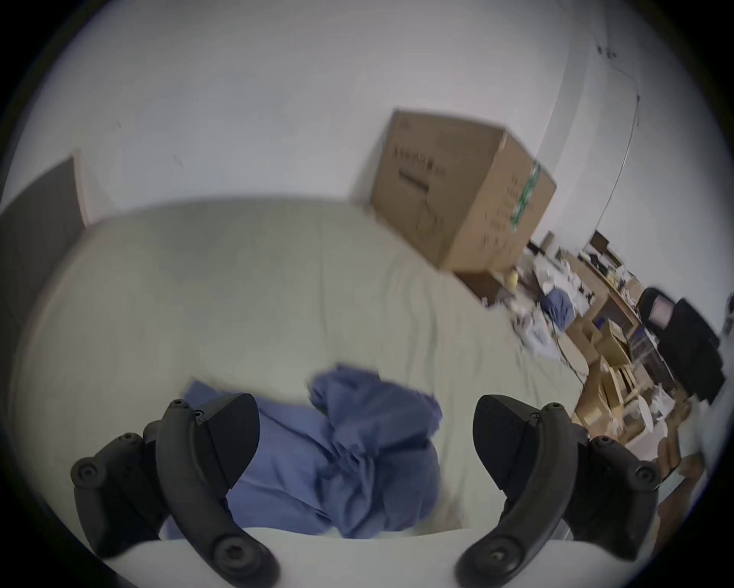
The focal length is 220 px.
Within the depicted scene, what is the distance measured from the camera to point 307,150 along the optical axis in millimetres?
777

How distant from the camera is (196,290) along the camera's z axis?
374mm

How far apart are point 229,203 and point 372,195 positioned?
687mm

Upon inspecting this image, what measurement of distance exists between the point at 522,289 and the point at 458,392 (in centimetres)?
74.1

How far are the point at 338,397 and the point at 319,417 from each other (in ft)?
0.132

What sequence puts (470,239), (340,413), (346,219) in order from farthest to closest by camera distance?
(346,219)
(470,239)
(340,413)

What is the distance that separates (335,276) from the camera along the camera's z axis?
535 mm

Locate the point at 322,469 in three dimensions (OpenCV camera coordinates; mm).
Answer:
(-57, 222, 216)

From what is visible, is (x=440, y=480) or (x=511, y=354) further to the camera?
(x=511, y=354)

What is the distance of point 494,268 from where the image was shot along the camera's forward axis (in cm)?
83.6

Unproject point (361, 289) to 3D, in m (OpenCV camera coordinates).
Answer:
(-0.015, -0.013, 0.525)

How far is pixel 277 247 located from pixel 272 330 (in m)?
0.298

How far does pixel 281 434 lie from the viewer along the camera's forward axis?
0.230 m

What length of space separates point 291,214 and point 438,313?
634 mm

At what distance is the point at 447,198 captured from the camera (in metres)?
0.623

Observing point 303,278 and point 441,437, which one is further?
point 303,278

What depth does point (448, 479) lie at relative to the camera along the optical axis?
236mm

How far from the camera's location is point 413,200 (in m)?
0.772

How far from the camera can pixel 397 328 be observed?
0.457 metres

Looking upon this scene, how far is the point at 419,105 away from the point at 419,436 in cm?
125.3

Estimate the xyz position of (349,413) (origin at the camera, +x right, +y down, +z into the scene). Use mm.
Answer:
(-24, 165, 274)

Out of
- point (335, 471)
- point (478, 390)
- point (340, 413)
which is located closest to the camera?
point (335, 471)
